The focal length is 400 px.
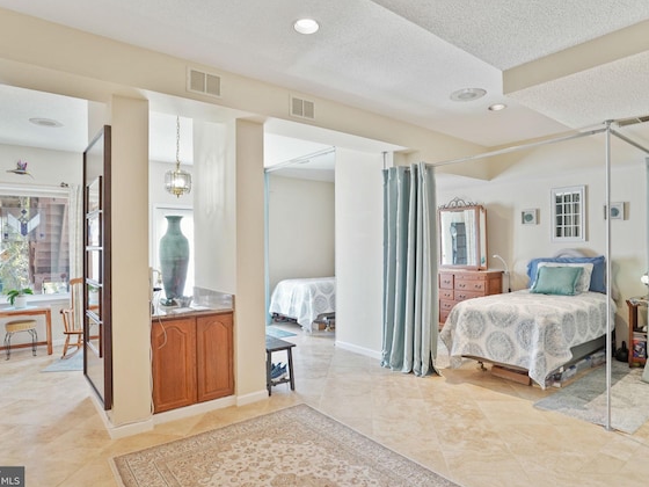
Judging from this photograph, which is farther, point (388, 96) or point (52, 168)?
point (52, 168)

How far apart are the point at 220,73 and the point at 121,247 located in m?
1.47

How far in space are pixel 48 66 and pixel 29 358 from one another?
3927mm

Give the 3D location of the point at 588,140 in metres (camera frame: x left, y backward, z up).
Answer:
(-3.05, -4.77, 1.19)

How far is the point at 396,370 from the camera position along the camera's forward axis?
4271 mm

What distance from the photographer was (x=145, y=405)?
2.90m

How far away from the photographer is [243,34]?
2.54 meters

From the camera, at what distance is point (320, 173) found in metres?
7.50

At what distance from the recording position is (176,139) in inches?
199

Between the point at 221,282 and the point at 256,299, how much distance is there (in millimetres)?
360

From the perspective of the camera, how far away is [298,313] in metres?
6.29

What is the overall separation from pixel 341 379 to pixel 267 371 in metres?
0.83

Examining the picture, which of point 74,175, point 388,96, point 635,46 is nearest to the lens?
point 635,46

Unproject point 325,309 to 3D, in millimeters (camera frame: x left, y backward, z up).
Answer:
(-6, -6232, -1010)

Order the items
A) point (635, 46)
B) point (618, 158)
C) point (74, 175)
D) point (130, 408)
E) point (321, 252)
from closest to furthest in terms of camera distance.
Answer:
point (635, 46) → point (130, 408) → point (618, 158) → point (74, 175) → point (321, 252)

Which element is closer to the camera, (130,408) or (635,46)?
(635,46)

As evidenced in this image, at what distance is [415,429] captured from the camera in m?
2.91

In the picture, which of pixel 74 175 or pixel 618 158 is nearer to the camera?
pixel 618 158

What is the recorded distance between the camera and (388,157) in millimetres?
4624

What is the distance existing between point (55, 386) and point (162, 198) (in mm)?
3280

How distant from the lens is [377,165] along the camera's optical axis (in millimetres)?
4813

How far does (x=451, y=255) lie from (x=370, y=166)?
234cm

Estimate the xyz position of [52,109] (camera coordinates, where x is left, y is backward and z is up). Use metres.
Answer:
(2.62, -3.84, 1.29)
